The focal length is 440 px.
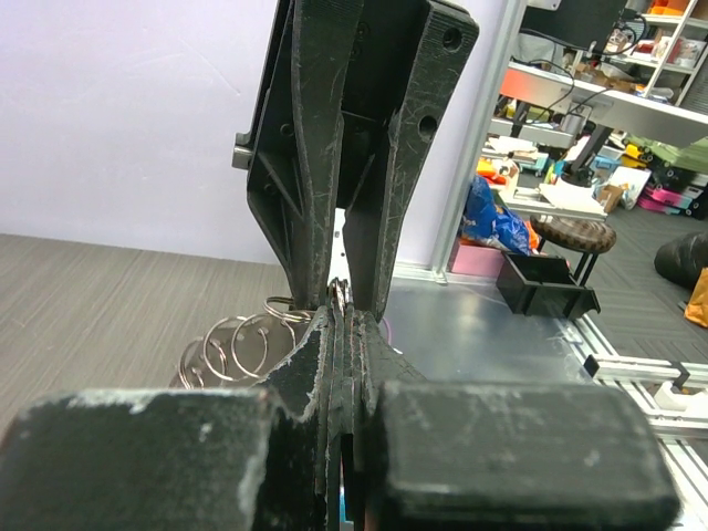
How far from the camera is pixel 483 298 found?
86.8cm

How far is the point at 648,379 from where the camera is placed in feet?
2.342

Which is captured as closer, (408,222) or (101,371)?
(101,371)

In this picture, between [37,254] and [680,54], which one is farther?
[680,54]

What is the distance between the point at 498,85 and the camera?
73.5cm

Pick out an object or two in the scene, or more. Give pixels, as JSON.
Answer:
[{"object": "keyring", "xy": [238, 349]}]

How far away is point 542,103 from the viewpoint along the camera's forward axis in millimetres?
865

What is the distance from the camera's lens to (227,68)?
0.705 m

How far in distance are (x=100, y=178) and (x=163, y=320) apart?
31.8 cm

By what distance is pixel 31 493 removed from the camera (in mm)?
30

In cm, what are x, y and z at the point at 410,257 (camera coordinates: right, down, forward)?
(11.8, -2.2, 91.5)

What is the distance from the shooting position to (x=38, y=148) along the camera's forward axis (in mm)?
758

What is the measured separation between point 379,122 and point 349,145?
17mm

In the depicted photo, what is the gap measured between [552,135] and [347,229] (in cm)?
82.7

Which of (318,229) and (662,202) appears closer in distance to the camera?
(318,229)

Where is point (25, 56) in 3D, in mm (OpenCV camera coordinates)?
(-523, -335, 684)

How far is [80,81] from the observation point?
2.313ft

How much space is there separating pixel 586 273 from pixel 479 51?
137.8 centimetres
